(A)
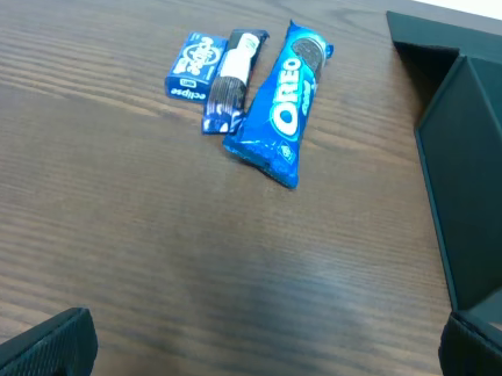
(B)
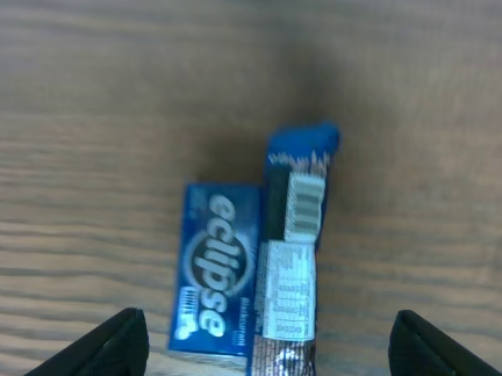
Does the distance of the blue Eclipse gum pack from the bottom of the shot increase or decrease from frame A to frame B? Decrease
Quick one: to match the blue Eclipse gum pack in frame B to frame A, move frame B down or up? Up
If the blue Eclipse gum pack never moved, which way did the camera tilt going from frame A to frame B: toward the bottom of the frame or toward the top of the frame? Toward the top of the frame
